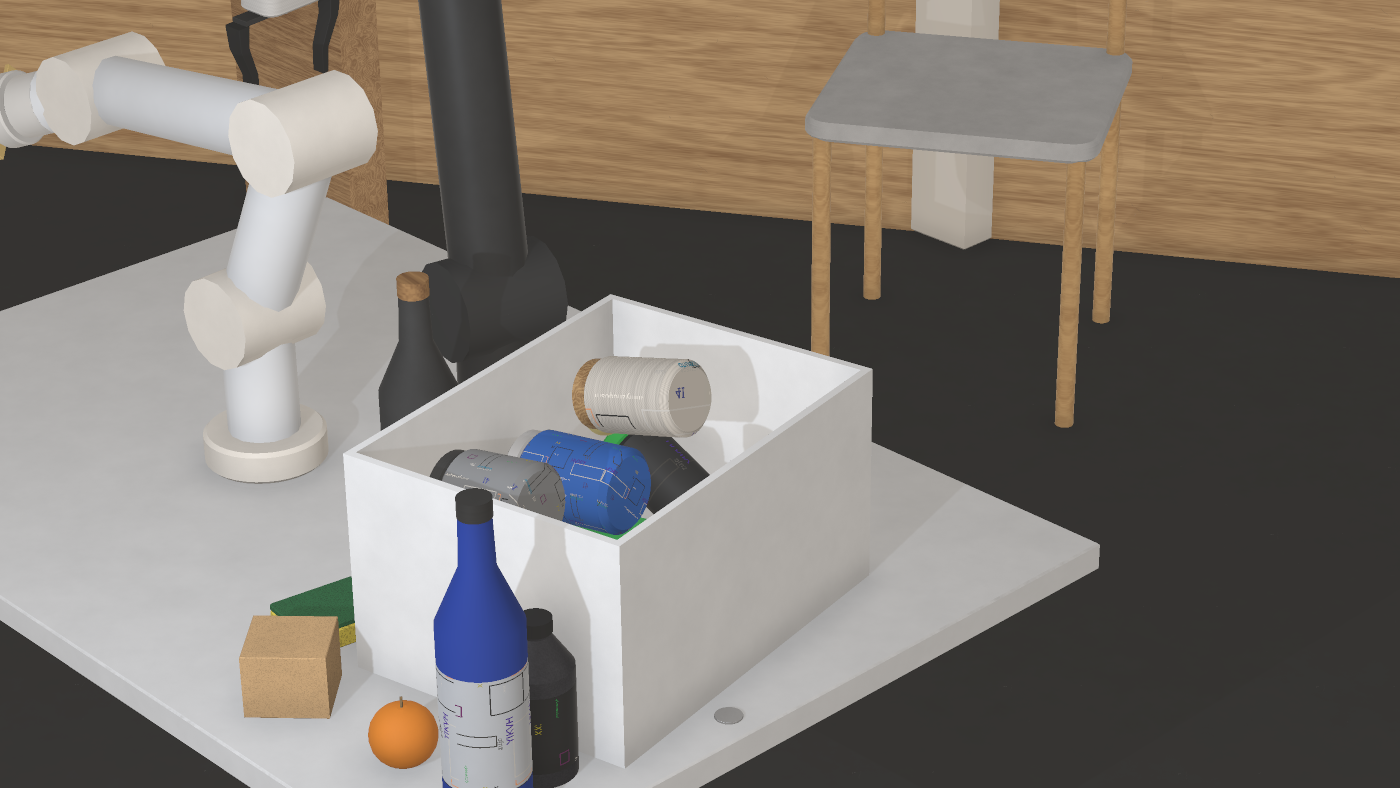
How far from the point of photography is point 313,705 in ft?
8.926

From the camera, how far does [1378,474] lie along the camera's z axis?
4511mm

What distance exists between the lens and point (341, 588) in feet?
9.442

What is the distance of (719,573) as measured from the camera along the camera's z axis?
2.704 metres

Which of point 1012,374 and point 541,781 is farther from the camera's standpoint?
point 1012,374

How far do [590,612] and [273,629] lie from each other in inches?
12.67

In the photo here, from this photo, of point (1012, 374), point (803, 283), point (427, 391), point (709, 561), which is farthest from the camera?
point (803, 283)

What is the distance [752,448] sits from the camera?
2707mm

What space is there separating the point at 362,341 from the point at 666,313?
574mm

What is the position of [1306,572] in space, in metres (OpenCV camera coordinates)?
(0.840, 0.247, 4.257)

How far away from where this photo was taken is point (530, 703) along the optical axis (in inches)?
101.79

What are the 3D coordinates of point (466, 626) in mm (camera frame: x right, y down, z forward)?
(-188, 188, 2480)

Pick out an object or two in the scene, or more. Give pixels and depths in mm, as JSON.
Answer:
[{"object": "coin", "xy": [728, 715], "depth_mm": 2722}, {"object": "jar", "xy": [592, 478], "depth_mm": 2787}]

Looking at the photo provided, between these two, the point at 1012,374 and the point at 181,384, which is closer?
the point at 181,384

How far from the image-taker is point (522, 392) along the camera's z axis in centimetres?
290.1

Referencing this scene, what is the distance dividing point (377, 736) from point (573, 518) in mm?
303

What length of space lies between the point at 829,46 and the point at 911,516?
2.279 m

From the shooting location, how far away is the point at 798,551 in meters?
2.815
